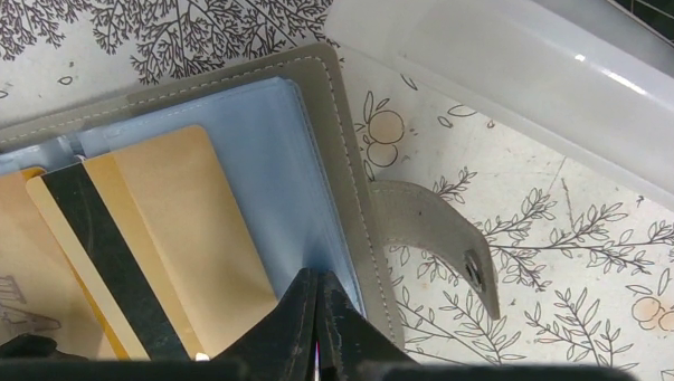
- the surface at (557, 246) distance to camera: 5.9 in
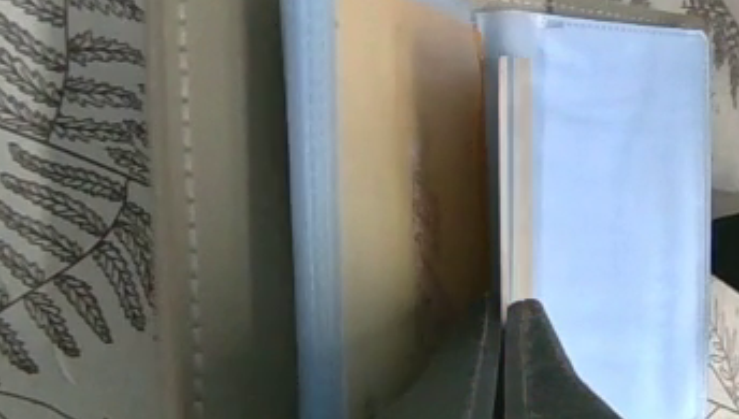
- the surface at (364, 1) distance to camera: 4.8 in
